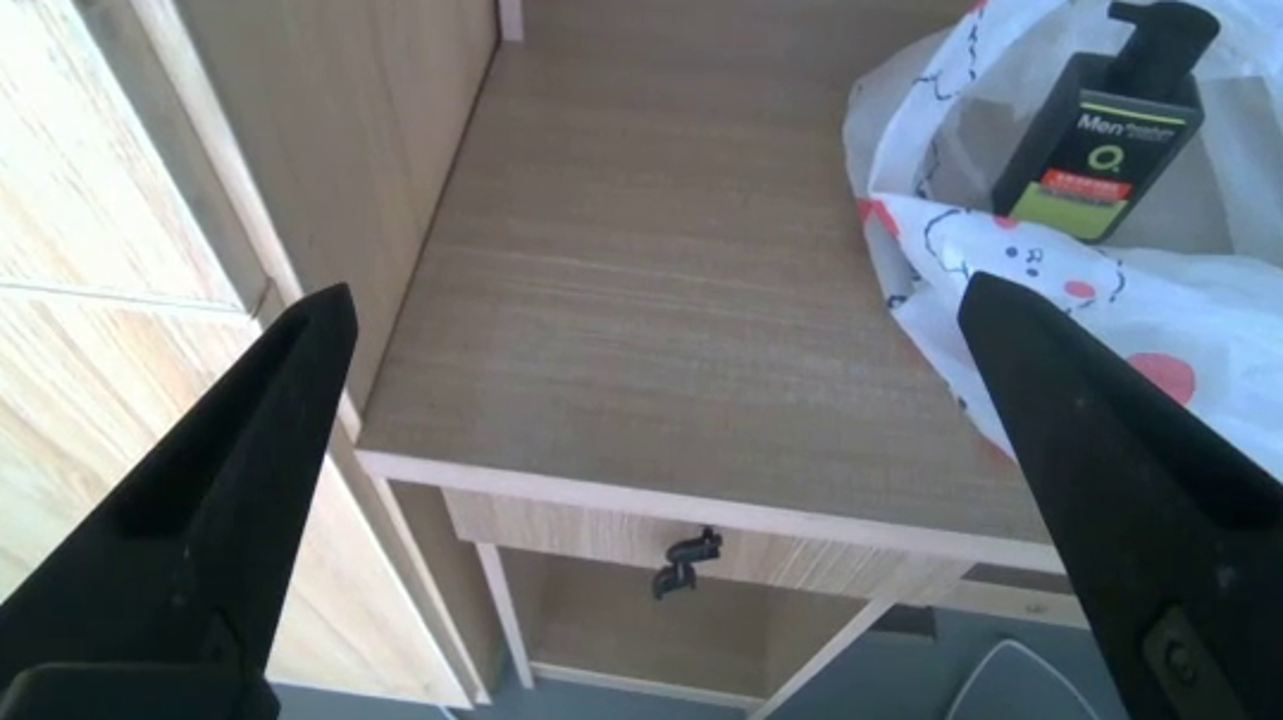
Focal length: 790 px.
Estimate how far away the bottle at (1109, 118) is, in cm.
39.2
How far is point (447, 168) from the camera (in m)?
0.476
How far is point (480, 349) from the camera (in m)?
0.410
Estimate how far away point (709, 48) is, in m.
0.555
